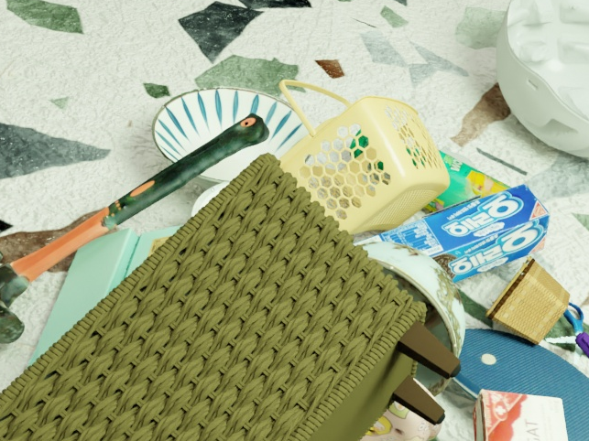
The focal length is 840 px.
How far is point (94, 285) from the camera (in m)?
0.76
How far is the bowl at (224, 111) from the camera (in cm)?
95.2
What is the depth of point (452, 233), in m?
0.86
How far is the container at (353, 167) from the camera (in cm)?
89.1
